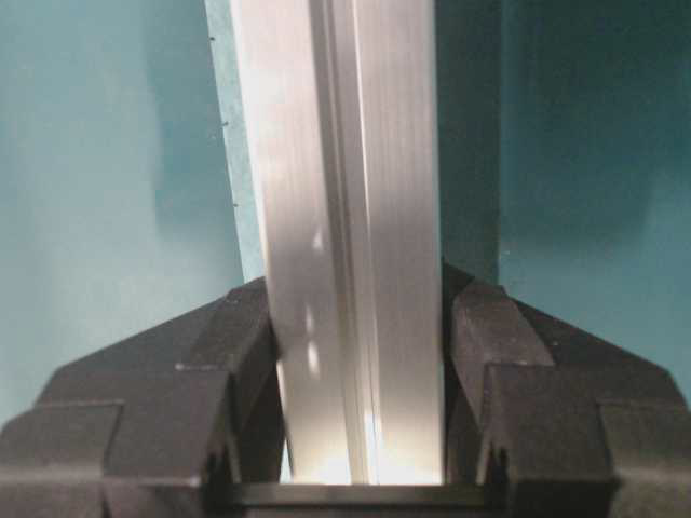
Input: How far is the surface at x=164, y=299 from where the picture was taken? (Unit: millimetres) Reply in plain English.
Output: From where the picture was taken, the surface at x=164, y=299 is about 180 millimetres away.
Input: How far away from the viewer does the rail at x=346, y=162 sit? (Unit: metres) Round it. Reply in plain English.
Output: The z-distance from the camera to the rail at x=346, y=162 is 0.11 metres.
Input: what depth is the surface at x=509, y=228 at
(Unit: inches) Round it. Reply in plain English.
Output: In this image, the depth of the surface at x=509, y=228 is roughly 7 inches.
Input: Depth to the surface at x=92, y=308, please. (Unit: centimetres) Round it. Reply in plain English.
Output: The range from the camera to the surface at x=92, y=308 is 18 centimetres.
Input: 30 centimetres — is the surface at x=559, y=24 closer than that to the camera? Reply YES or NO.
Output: YES
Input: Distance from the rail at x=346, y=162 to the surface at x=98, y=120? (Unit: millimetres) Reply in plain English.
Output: As the crow flies, the surface at x=98, y=120 to the rail at x=346, y=162 is 80 millimetres.
